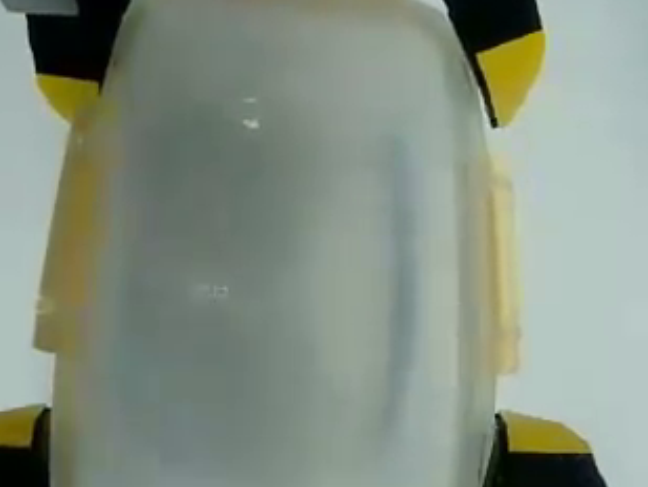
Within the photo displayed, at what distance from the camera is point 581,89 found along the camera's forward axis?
9.50 inches

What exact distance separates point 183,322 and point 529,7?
14.2 cm

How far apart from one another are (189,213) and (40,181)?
73mm

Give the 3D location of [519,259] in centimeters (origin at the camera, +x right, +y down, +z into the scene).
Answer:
(9.5, 0.9, 20.0)

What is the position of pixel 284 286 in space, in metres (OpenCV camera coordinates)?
(-0.014, 0.016, 0.159)

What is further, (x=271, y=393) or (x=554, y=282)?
(x=554, y=282)

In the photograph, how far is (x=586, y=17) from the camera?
0.27 metres

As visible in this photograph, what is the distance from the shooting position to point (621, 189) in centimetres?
23.0

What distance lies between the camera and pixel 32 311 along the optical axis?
0.486 ft

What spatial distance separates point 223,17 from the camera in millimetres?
164

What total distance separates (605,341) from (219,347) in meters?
0.20

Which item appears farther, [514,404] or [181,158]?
[514,404]

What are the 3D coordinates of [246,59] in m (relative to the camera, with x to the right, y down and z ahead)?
(-0.030, -0.075, 0.167)

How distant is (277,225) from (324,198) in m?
0.02

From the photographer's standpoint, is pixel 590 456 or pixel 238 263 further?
pixel 238 263

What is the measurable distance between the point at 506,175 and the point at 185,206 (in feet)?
0.51

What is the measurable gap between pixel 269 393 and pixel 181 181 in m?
0.08

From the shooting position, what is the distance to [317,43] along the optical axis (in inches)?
6.83

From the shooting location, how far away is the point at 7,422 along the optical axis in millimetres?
77

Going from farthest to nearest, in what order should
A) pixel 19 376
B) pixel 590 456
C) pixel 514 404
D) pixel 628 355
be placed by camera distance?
1. pixel 628 355
2. pixel 514 404
3. pixel 19 376
4. pixel 590 456

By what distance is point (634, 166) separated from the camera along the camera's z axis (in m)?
0.24

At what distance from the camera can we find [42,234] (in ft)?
0.51

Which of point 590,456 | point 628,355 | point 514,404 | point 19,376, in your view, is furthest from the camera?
point 628,355
